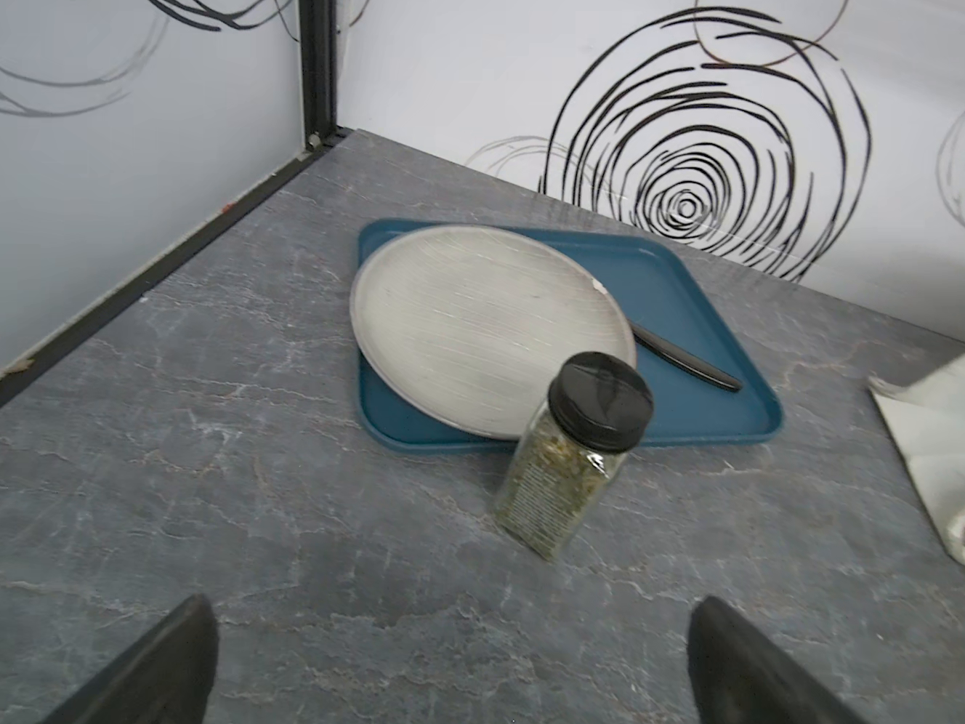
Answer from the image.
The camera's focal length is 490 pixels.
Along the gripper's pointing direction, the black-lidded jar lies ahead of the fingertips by 9.6 centimetres.
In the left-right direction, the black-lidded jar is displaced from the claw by 5.3 centimetres right.
